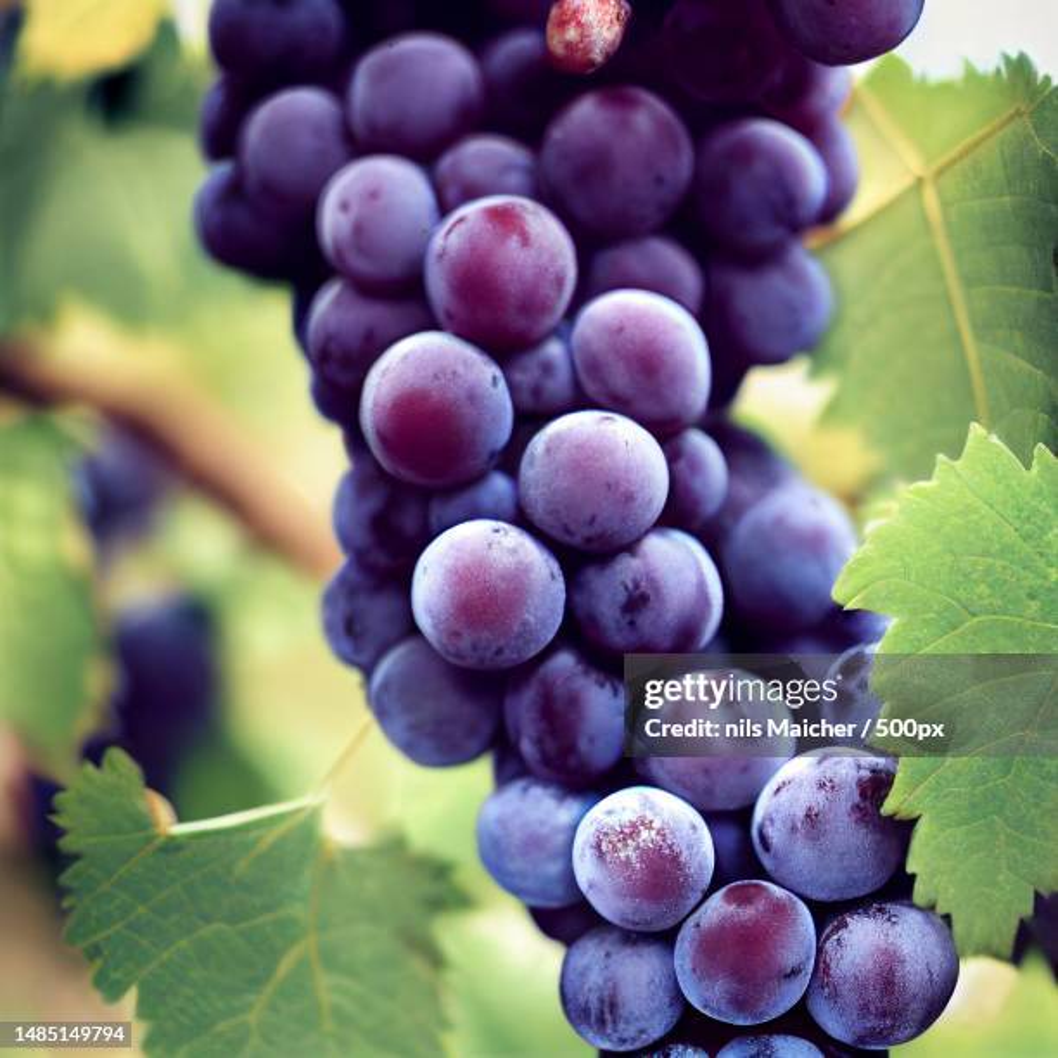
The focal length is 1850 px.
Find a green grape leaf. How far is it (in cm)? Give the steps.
Position in the image: (949, 265)
Opposite edges: (922, 476), (967, 71)
Apparent size = sqrt((967 - 922)**2 + (476 - 71)**2) = 407 px
Real size ~ 5.8 cm
Distance = focal length * real size / apparent size = 1850 * 5.8 / 407 = 26.4 cm
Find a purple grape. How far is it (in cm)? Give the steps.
Position in the image: (436, 410)
Opposite edges: (398, 343), (474, 478)
Apparent size = sqrt((474 - 398)**2 + (478 - 343)**2) = 155 px
Real size ~ 1.9 cm
Distance = focal length * real size / apparent size = 1850 * 1.9 / 155 = 22.7 cm
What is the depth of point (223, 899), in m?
0.267
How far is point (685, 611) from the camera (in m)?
0.228
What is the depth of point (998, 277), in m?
0.257
